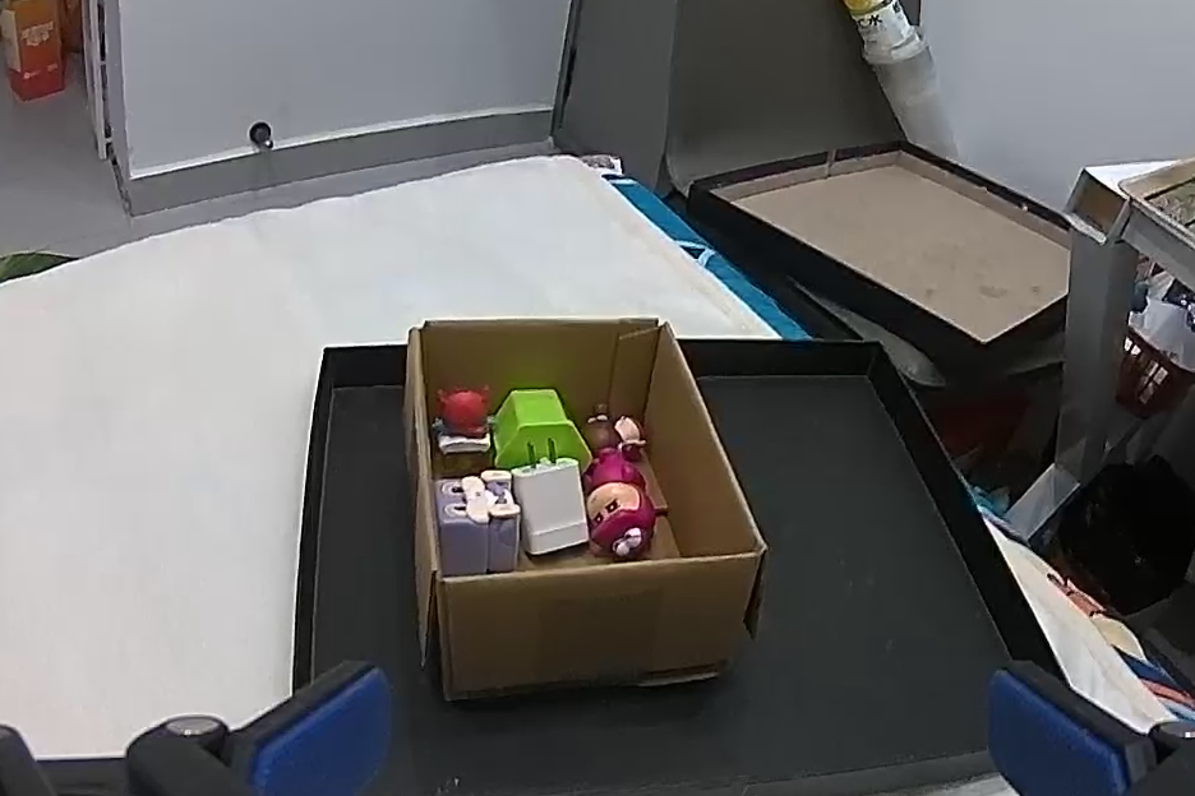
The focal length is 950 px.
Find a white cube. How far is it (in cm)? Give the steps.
Location: (552, 508)
Edge pixels: (543, 464), (559, 551)
Size in the image = √((559 - 543)² + (551 - 464)²) = 88 px
Physical size ≈ 5.0 cm
Distance = focal length · physical size / size in the image = 950 · 5.0 / 88 = 54.0 cm
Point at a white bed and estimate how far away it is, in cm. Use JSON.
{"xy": [0, 514], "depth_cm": 47.8}
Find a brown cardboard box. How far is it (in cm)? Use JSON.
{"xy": [575, 604], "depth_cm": 42.3}
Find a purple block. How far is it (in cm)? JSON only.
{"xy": [473, 527], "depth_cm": 49.3}
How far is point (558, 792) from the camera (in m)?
0.41
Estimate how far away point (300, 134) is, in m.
1.67
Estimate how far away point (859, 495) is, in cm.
63.9
